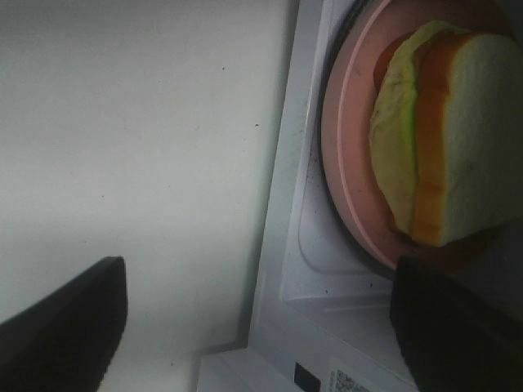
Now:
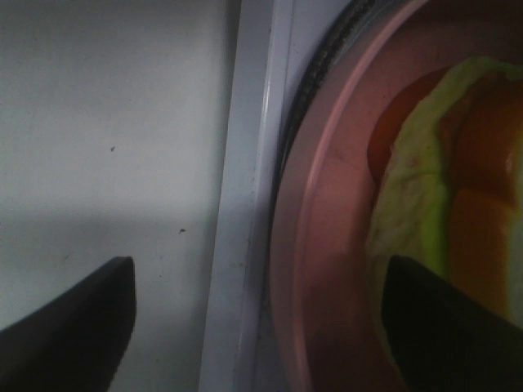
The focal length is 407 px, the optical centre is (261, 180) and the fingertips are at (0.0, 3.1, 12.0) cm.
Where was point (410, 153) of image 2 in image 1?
[397, 69]
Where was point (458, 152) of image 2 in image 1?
[423, 69]
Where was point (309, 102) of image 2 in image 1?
[343, 40]
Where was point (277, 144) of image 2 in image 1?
[324, 63]
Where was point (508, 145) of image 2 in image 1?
[448, 63]
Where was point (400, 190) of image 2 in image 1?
[391, 90]
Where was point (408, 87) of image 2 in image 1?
[398, 38]
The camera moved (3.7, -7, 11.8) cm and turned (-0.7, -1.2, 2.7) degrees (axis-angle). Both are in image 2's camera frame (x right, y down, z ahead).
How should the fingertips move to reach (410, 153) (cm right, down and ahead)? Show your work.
Match in image 1: (397, 69)
Lens distortion: small
Corrected for the turn = (397, 69) rotated by (0.7, 1.2, -2.7) degrees = (401, 56)
Shift in y = 56 - 153 = -97 px
Pixels from centre = 56 - 180 = -124 px
Depth = (focal length · move down - pixels from centre · move ahead) / shift = (407 · (-7) - (-124) · 11.8) / (-97) = (-2849 - (-1463.2)) / (-97) = -1385.8 / (-97) = 14.3 cm
Right of the camera = (x - centre x) · depth / focal length = (410 - 261) · 14.3 / 407 = 5.2 cm
Down from the camera = (y - centre y) · depth / focal length = (153 - 180) · 14.3 / 407 = -0.9 cm
Offset = (right, down, depth) - fingertips = (5.2, -0.9, 14.3) - (0.0, 3.1, 12.0) = (5.2, -4.0, 2.3) cm
Between the fingers? no
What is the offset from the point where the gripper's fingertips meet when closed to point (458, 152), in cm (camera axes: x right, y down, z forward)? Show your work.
Match in image 1: (423, 69)
Lens distortion: small
Corrected for the turn = (423, 69) rotated by (0.7, 1.2, -2.7) degrees = (428, 55)
Shift in y = 55 - 152 = -97 px
Pixels from centre = 55 - 180 = -125 px
Depth = (focal length · move down - pixels from centre · move ahead) / shift = (407 · (-7) - (-125) · 11.8) / (-97) = (-2849 - (-1475)) / (-97) = -1374 / (-97) = 14.2 cm
Right of the camera = (x - centre x) · depth / focal length = (458 - 261) · 14.2 / 407 = 6.9 cm
Down from the camera = (y - centre y) · depth / focal length = (152 - 180) · 14.2 / 407 = -1.0 cm
Offset = (right, down, depth) - fingertips = (6.9, -1.0, 14.2) - (0.0, 3.1, 12.0) = (6.9, -4.1, 2.2) cm
Between the fingers? no
